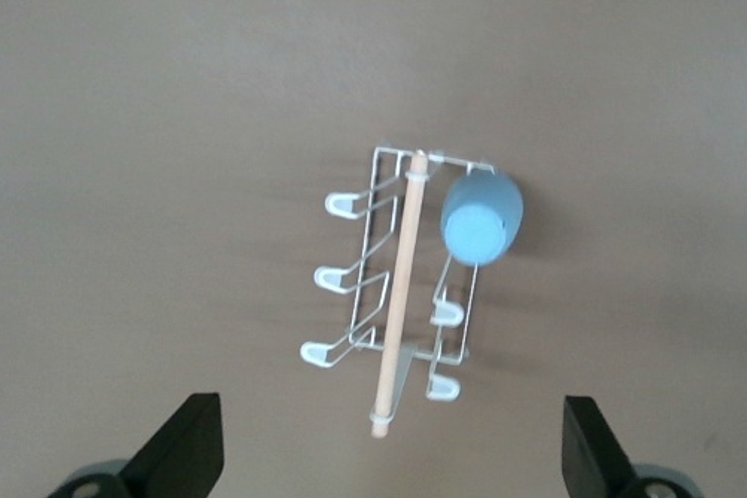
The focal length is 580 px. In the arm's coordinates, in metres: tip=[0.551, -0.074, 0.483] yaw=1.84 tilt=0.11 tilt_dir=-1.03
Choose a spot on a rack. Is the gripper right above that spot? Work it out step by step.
Rack: at (394, 295)
Going straight down, the gripper lands at: (456, 240)
Error right in the picture ≈ -0.053 m
Error up in the picture ≈ -0.045 m
Picture right, in the arm's axes = (cos(yaw), sin(yaw)) = (cos(1.84), sin(1.84)) = (-0.266, 0.964)
Picture up, in the arm's axes = (-sin(yaw), cos(yaw)) = (-0.964, -0.266)
Move = error right × picture right + error up × picture up = -0.053 × (-0.266, 0.964) + (-0.045) × (-0.964, -0.266) = (0.057, -0.039) m
Goal = tip + move = (0.551, -0.074) + (0.057, -0.039) = (0.608, -0.113) m
Length of the move = √(0.057² + (-0.039)²) = 0.069 m
Lined up (within 0.02 m)? 0.069 ≥ 0.02, so no
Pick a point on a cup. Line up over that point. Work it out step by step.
Cup: at (479, 218)
Going straight down, the gripper lands at: (456, 240)
Error right in the picture ≈ 0.019 m
Error up in the picture ≈ 0.020 m
Picture right, in the arm's axes = (cos(yaw), sin(yaw)) = (cos(1.84), sin(1.84)) = (-0.266, 0.964)
Picture up, in the arm's axes = (-sin(yaw), cos(yaw)) = (-0.964, -0.266)
Move = error right × picture right + error up × picture up = 0.019 × (-0.266, 0.964) + 0.020 × (-0.964, -0.266) = (-0.024, 0.013) m
Goal = tip + move = (0.551, -0.074) + (-0.024, 0.013) = (0.527, -0.061) m
Length of the move = √((-0.024)² + 0.013²) = 0.027 m
Lined up to begin with (within 0.02 m)? 0.027 ≥ 0.02, so no
